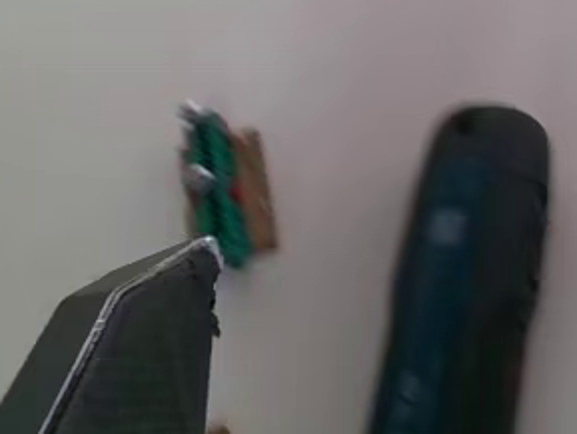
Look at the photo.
Tell me the distance from the viewpoint to the spot at (554, 389). Roughly is fine. 193 millimeters
what is distance of the spot at (294, 109) to the camera
Roughly is fine. 239 millimeters
how far away is the spot at (194, 331) from the camera in this shot
Roughly is fine. 97 millimeters
Is the gap between the camera and the spot at (438, 133) smaller than 100 millimeters? no
How much distance separates the camera from the spot at (398, 355)? Roughly is fine. 181 millimeters
From the spot at (398, 355), how far is the spot at (294, 109)? Roughly is fine. 90 millimeters
Which of the spot at (142, 213) and the spot at (548, 261) is at the greater distance from the camera? the spot at (142, 213)
